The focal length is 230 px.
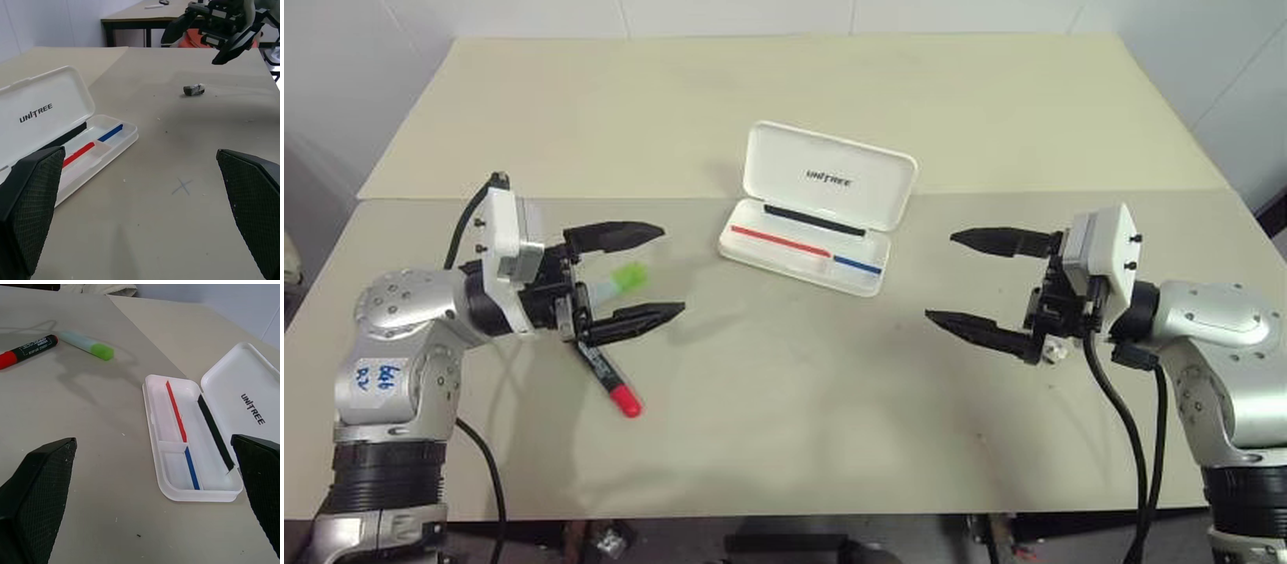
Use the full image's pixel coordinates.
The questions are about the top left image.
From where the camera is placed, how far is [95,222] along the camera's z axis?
0.218 m

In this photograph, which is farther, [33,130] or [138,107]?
[138,107]

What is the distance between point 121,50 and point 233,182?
73.6 centimetres

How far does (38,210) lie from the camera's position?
0.234ft

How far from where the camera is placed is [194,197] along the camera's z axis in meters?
0.242

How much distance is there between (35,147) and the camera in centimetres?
29.3

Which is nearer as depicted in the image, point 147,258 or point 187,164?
point 147,258

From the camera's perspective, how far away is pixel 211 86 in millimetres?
478

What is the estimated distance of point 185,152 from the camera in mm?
302

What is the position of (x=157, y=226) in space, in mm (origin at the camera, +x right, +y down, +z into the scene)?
(16, 80, 215)

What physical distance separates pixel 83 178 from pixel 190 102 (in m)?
0.247

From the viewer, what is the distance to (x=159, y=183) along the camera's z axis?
0.259m

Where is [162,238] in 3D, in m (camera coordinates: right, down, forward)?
(0.020, 0.088, 0.205)

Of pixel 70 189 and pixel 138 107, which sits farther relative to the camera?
pixel 138 107

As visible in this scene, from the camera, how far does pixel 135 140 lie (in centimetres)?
32.1

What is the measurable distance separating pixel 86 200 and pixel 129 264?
0.263 feet

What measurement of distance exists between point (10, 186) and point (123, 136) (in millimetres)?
265
